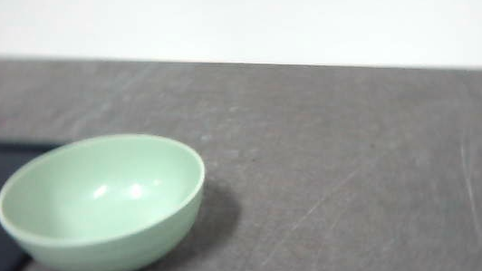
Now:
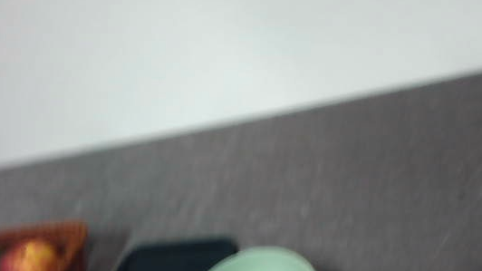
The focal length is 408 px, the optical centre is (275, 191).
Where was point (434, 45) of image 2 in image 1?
[367, 27]
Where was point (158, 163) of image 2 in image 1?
[45, 80]
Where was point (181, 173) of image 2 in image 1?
[71, 91]
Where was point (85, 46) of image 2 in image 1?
out of view
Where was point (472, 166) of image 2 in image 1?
[386, 126]
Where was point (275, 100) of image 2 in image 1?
[200, 48]
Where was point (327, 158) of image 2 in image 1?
[242, 102]
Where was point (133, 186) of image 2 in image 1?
[7, 94]
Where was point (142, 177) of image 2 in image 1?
[21, 88]
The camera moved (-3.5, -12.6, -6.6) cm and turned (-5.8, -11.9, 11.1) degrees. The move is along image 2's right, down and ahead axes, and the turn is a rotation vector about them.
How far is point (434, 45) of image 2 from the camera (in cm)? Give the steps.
In image 1: (367, 27)
Lens distortion: small
Corrected for the turn = (367, 27) rotated by (5.8, 11.9, -11.1) degrees = (426, -62)
Disparity in y = -62 - 45 = -107 px
Pixels from centre = -62 - 191 = -253 px
Depth = (focal length * move down - pixels from centre * move ahead) / disparity = (408 * (-12.6) - (-253) * (-6.6)) / (-107) = (-5140.8 - 1669.8) / (-107) = -6810.6 / (-107) = 63.7 cm
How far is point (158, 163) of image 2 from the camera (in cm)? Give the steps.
In image 1: (45, 80)
Lens distortion: small
Corrected for the turn = (45, 80) rotated by (5.8, 11.9, -11.1) degrees = (122, 83)
Disparity in y = 83 - 163 = -80 px
Pixels from centre = 83 - 191 = -108 px
Depth = (focal length * move down - pixels from centre * move ahead) / disparity = (408 * (-12.6) - (-108) * (-6.6)) / (-80) = (-5140.8 - 712.8) / (-80) = -5853.6 / (-80) = 73.2 cm
